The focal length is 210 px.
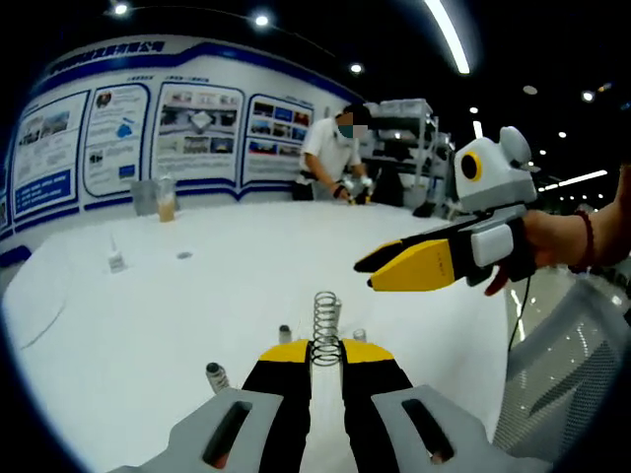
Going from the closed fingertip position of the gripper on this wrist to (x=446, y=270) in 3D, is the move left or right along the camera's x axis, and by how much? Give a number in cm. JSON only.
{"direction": "right", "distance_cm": 7.5}

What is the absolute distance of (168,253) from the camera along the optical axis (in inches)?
15.78

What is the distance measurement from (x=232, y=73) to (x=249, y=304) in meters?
2.428

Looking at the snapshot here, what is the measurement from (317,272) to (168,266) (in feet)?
1.041

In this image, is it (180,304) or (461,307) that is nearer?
(180,304)

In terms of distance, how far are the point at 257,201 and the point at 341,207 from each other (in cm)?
144.5

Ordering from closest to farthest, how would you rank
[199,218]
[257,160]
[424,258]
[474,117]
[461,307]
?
[424,258] < [461,307] < [199,218] < [257,160] < [474,117]

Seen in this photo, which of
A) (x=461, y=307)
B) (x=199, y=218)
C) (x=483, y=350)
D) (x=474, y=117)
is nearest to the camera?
(x=483, y=350)

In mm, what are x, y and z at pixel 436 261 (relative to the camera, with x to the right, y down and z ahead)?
(71, 12, 114)

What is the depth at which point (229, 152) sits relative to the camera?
76.16 inches

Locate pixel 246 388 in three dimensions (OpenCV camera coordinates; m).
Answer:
(-0.027, 0.055, 0.060)

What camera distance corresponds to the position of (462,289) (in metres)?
0.380

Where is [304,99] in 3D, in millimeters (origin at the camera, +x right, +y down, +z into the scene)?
(-214, -1889, 2306)

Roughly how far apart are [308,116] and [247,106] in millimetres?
888

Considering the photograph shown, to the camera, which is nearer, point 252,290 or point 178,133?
point 252,290

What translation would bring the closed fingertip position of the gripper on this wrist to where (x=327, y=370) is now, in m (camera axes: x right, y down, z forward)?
(0.004, 0.079, 0.077)

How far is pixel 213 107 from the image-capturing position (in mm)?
1602

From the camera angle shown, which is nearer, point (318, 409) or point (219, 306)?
point (318, 409)

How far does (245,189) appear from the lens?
222.8 centimetres

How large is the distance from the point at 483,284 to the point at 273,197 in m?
2.454

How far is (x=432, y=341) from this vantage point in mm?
235

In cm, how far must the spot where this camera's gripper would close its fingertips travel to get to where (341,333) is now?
15.1

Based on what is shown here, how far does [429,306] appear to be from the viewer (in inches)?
12.54

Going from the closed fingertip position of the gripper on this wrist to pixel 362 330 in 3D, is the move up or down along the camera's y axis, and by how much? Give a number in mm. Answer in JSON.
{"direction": "down", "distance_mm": 56}

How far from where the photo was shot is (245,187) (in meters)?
2.229

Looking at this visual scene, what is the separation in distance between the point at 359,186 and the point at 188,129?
5.620 ft

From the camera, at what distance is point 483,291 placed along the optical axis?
37.0 cm
